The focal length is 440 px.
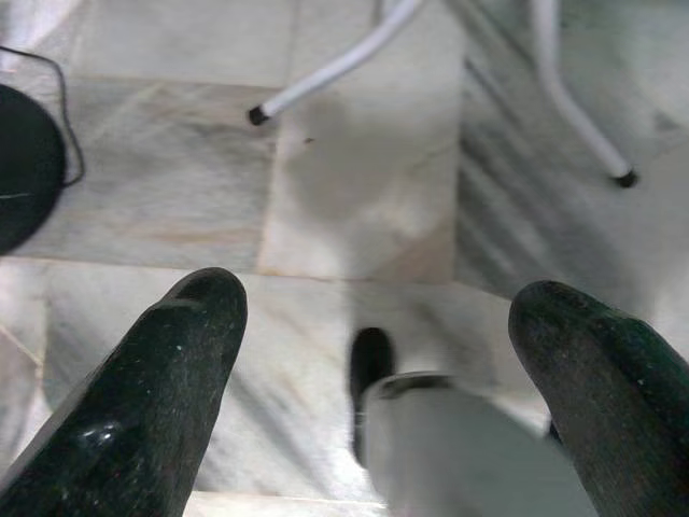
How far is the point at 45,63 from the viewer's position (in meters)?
0.704

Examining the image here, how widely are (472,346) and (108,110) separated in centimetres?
67.5

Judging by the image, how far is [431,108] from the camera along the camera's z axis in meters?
0.698

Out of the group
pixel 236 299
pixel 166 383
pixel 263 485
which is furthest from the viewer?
pixel 263 485

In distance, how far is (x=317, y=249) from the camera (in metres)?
0.658

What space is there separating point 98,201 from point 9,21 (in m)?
0.359

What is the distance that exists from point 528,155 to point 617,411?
703mm

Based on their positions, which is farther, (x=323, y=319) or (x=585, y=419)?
(x=323, y=319)

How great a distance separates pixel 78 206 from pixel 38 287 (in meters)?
0.132

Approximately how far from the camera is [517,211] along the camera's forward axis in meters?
0.680

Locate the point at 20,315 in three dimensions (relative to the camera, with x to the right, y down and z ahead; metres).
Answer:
(-0.481, 0.081, 0.635)

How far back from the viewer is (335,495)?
1.999 ft

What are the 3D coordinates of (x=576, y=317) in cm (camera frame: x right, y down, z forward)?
(4.2, 1.1, 8.0)

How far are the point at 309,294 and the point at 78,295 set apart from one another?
0.343 meters

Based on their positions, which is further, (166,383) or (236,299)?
(236,299)

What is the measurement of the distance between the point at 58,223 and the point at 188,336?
2.362 ft

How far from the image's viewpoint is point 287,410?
62.4cm

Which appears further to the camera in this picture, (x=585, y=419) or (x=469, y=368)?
(x=469, y=368)

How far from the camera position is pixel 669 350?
68mm

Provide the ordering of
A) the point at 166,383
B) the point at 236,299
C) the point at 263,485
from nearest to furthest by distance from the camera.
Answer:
the point at 166,383
the point at 236,299
the point at 263,485

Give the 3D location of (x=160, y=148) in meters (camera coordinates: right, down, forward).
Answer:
(-0.292, -0.174, 0.676)

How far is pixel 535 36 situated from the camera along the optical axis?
0.507 meters

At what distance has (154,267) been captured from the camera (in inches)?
25.55
